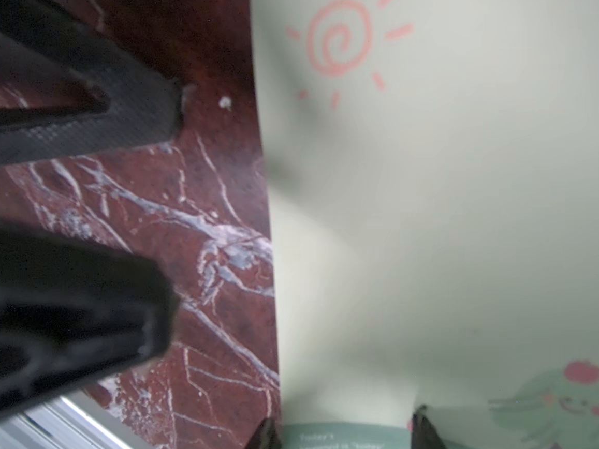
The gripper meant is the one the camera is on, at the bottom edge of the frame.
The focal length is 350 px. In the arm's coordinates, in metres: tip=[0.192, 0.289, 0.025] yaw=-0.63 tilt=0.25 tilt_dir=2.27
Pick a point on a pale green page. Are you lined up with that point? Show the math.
Pale green page: pixel (555, 117)
Going straight down, the gripper lands at: (345, 428)
Gap right in the image ≈ 0.036 m
Gap up in the image ≈ 0.078 m
Image right, in the arm's axes = (cos(yaw), sin(yaw)) = (cos(-0.63), sin(-0.63)) = (0.808, -0.589)
Image up, in the arm's axes = (-sin(yaw), cos(yaw)) = (0.589, 0.808)
Move = gap right × image right + gap up × image up = 0.036 × (0.808, -0.589) + 0.078 × (0.589, 0.808) = (0.075, 0.042) m
Goal = tip + move = (0.192, 0.289) + (0.075, 0.042) = (0.267, 0.331) m
Length of the move = √(0.075² + 0.042²) = 0.086 m
Lined up (within 0.02 m)? 0.086 ≥ 0.02, so no
